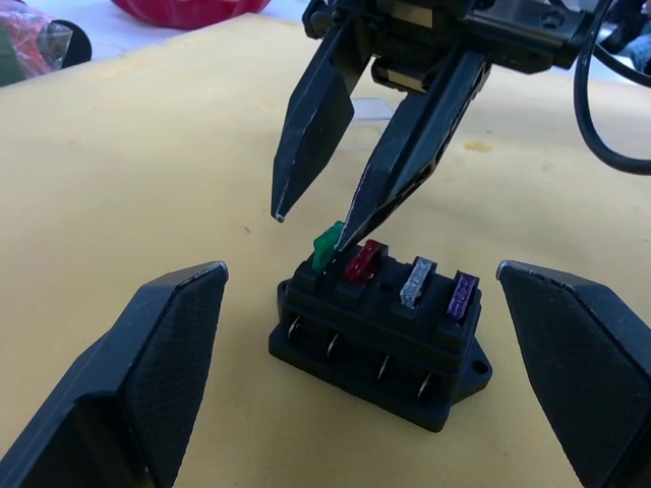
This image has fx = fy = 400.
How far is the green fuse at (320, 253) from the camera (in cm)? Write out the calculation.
True size ≈ 1.7 cm
Edge pixels: (314, 269), (332, 225)
Size in the image = √((332 - 314)² + (269 - 225)²) = 48 px
Distance from the camera = focal length × true size / size in the image = 400 × 1.7 / 48 = 14.2 cm
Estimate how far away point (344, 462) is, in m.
0.12
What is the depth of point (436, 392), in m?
0.13
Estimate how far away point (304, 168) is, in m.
0.14
